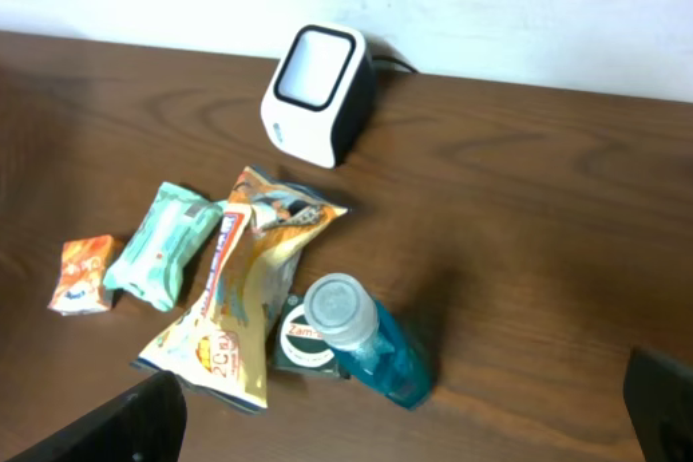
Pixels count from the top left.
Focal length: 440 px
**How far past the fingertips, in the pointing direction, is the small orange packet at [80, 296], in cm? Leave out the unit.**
27.6

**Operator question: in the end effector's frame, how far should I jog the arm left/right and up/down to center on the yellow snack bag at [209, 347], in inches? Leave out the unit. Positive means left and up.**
(5.2, -5.1)

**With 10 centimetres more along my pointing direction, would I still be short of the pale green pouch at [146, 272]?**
yes

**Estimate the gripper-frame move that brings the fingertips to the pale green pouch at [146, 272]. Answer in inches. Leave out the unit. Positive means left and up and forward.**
(9.0, -4.9, 11.0)

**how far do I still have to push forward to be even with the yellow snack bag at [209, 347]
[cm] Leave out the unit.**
18.0

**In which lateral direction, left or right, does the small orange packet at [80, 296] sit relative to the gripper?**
left

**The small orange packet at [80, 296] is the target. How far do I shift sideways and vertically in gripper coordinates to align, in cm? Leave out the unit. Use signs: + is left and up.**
(29.7, -14.9)

